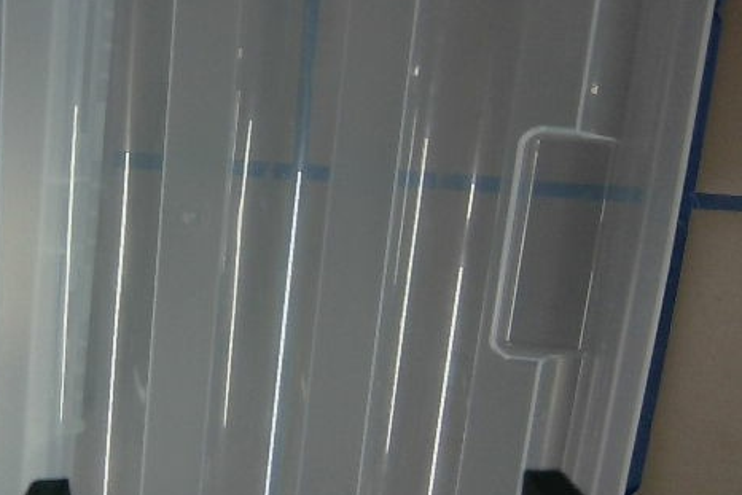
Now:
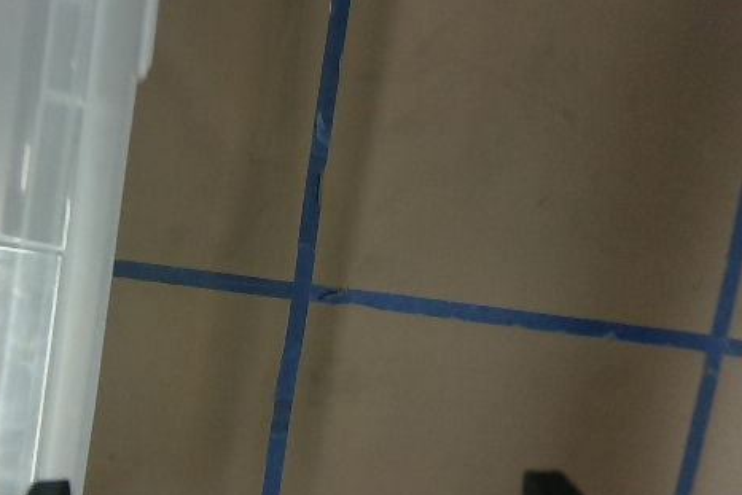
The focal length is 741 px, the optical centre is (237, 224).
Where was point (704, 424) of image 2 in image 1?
[677, 273]
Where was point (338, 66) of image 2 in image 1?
out of view
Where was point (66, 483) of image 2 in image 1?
on the gripper
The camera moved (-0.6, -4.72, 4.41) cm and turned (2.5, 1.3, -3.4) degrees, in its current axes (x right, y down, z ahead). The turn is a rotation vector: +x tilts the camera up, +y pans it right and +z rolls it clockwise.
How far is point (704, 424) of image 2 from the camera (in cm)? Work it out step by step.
Same point in image 1: (677, 273)
Lens distortion: small
Corrected for the turn = (677, 273) rotated by (-2.5, -1.3, 3.4) degrees = (652, 330)
Parallax in y = 330 - 424 = -94 px
Pixels from centre = 330 - 224 = 106 px
Depth = (focal length · move down - pixels from centre · move ahead) / parallax = (741 · (-4.72) - 106 · 4.41) / (-94) = (-3497.52 - 467.46) / (-94) = -3964.98 / (-94) = 42.2 cm
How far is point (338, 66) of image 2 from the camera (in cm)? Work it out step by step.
Same point in image 1: out of view, so can't triangulate
Depth by eye ≈ 39.3 cm
